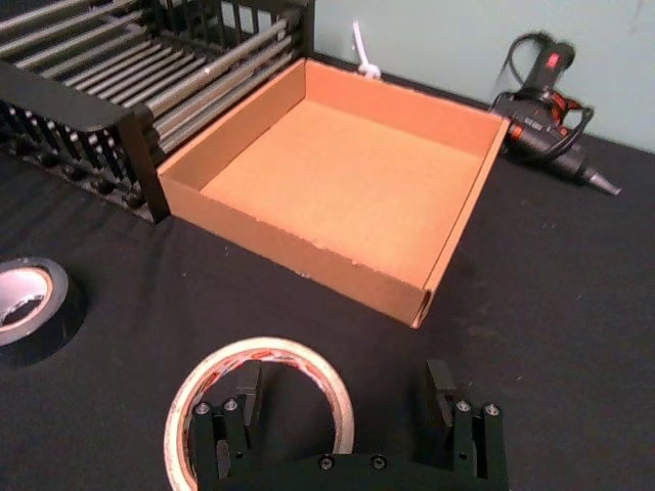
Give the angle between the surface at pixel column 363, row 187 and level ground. 0 deg
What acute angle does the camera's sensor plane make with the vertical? 49 deg
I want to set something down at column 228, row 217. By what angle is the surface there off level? 89 deg
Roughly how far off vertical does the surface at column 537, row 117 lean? 60 deg
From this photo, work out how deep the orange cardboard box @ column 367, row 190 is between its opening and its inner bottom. 4 cm
